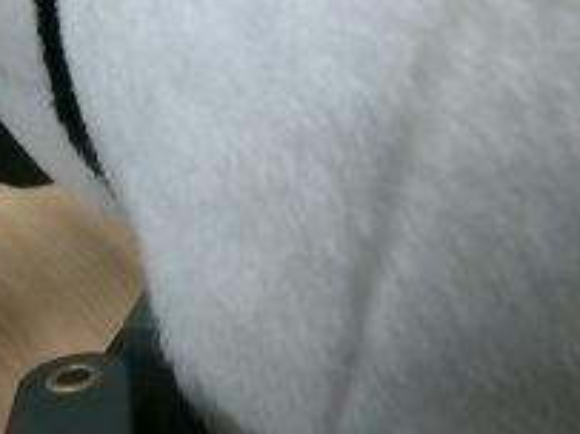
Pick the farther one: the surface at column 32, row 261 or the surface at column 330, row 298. the surface at column 32, row 261
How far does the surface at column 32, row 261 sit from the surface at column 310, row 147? 34.7 centimeters
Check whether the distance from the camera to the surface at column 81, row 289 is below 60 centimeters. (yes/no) yes
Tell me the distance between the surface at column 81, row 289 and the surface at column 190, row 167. 28.7 centimeters
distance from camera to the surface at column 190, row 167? 7.0 centimeters
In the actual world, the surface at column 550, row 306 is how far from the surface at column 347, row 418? 2.3 centimeters
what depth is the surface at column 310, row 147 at 6.0 centimeters
